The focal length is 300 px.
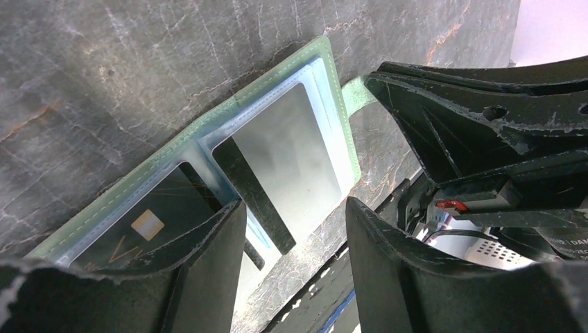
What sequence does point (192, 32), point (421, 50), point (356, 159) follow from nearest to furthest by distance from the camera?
point (192, 32), point (356, 159), point (421, 50)

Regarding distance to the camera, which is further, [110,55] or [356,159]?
[356,159]

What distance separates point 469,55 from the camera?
339 millimetres

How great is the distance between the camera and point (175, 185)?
0.125m

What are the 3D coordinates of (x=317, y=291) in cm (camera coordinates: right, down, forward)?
(1.5, 9.9, 23.8)

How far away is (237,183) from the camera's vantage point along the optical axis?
0.144 m

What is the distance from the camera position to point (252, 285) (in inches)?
6.98

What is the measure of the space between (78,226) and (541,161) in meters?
0.177

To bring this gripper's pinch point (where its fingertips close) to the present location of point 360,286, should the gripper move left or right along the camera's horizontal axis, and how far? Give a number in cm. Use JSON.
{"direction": "right", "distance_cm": 2.5}

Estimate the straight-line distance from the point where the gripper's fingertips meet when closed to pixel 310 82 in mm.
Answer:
63

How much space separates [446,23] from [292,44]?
0.197 metres

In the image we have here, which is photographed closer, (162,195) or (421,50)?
(162,195)

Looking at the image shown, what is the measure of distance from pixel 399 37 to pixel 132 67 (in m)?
0.188

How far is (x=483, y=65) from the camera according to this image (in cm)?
38.7

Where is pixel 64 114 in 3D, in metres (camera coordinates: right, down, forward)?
(-0.074, -0.017, 0.093)

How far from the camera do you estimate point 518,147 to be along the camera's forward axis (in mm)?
128

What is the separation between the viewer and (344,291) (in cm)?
27.3

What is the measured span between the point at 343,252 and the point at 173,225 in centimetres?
16.0

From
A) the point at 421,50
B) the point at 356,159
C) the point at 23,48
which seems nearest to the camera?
the point at 23,48

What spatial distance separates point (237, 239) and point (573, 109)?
13.5cm

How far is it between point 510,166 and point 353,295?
0.638 ft

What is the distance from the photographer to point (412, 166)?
0.307 meters

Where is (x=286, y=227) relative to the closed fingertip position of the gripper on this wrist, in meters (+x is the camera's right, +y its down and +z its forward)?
(-0.005, 0.018, 0.033)

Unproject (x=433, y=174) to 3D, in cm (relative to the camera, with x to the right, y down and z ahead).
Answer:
(8.2, 0.4, 18.4)

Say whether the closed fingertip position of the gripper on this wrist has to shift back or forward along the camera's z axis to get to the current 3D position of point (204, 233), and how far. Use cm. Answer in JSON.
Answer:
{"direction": "back", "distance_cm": 5.1}

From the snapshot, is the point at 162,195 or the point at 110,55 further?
the point at 162,195

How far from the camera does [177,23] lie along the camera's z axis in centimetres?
11.0
